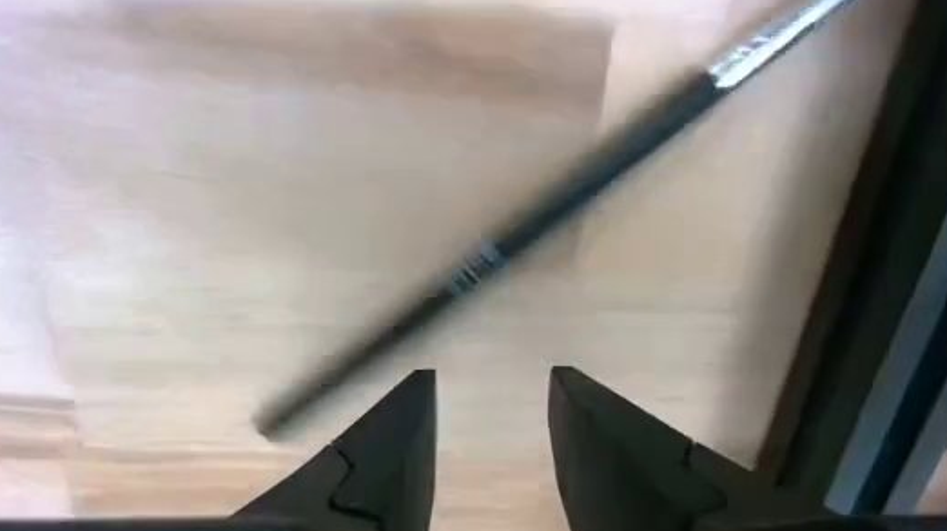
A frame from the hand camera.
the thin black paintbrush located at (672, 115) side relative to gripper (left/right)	right
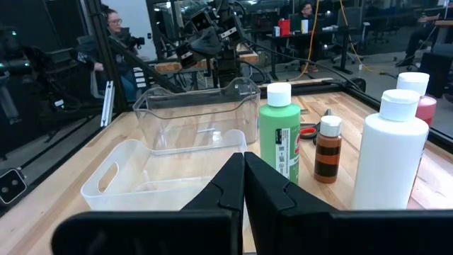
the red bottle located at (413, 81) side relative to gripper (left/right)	right
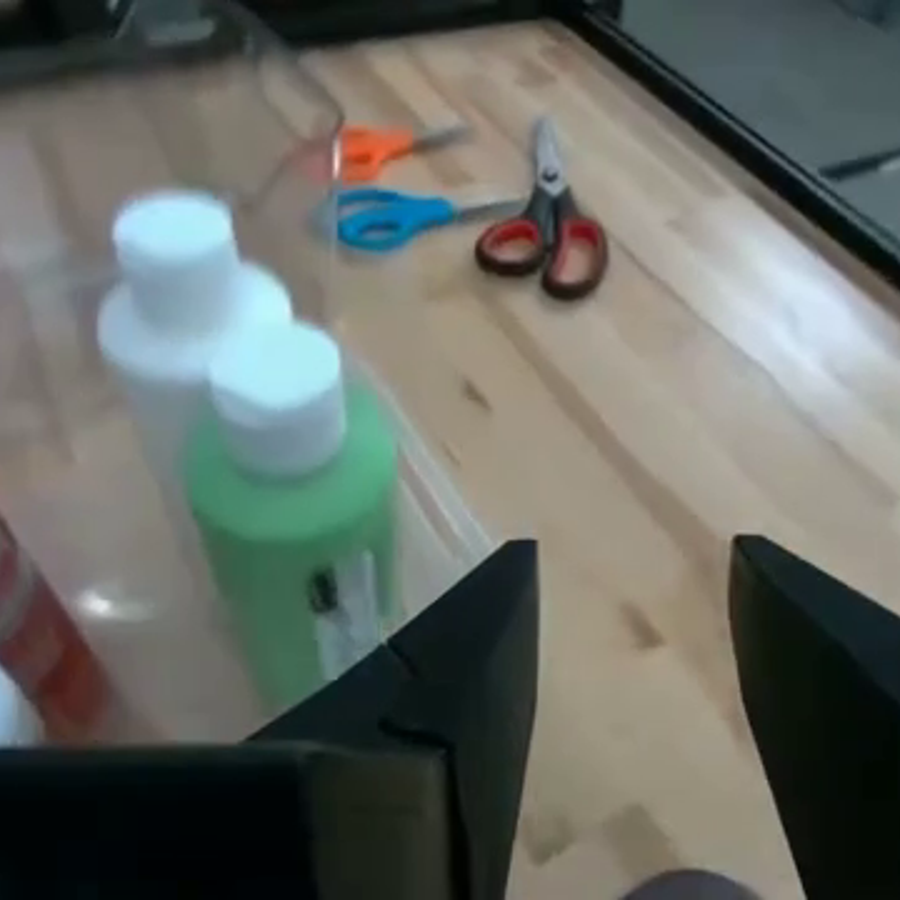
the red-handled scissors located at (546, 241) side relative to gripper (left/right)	left
